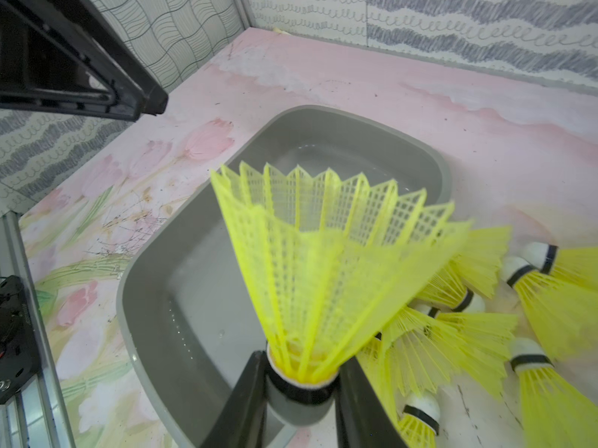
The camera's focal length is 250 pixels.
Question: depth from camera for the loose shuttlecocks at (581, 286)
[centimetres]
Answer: Around 20.3 centimetres

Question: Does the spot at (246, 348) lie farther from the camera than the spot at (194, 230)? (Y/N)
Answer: N

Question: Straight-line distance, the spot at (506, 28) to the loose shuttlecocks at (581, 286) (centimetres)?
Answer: Around 36.0 centimetres

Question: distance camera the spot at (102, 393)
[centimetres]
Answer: Around 29.7 centimetres

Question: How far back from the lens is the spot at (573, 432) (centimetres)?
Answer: Around 16.1 centimetres

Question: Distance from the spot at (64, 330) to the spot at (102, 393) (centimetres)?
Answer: Around 12.2 centimetres

